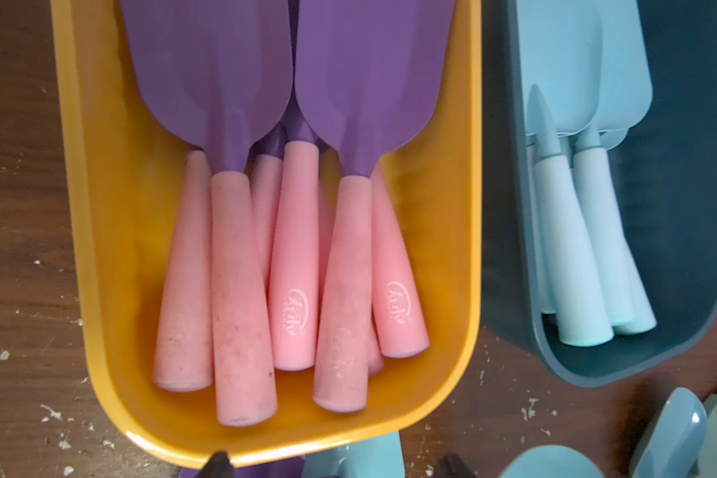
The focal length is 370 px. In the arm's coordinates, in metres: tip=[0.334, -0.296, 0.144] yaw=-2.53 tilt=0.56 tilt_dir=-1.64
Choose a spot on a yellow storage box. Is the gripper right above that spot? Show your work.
Yellow storage box: pixel (71, 121)
Where the gripper would land: (271, 356)
Error right in the picture ≈ -0.068 m
Error up in the picture ≈ 0.087 m
Picture right, in the arm's axes = (cos(yaw), sin(yaw)) = (cos(-2.53), sin(-2.53)) = (-0.819, -0.574)
Picture up, in the arm's axes = (-sin(yaw), cos(yaw)) = (0.574, -0.819)
Move = error right × picture right + error up × picture up = -0.068 × (-0.819, -0.574) + 0.087 × (0.574, -0.819) = (0.106, -0.032) m
Target = tip + move = (0.334, -0.296) + (0.106, -0.032) = (0.440, -0.328) m
Length of the move = √(0.106² + (-0.032)²) = 0.111 m
Lined up (within 0.02 m)? 0.111 ≥ 0.02, so no
